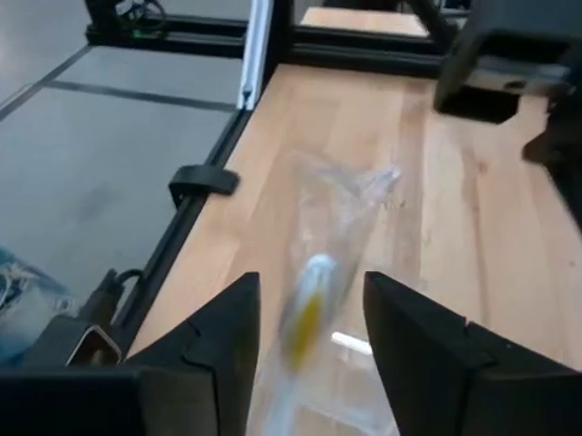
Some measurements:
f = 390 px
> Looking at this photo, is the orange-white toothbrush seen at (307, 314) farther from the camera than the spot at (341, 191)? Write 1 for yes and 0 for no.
0
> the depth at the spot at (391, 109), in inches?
roughly 17.1 in
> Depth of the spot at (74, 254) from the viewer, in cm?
roughly 132.1 cm
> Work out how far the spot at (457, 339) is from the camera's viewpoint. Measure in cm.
roughly 6.8 cm
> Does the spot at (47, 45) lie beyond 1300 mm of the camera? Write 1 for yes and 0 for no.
1
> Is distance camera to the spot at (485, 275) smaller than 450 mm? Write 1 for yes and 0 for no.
1
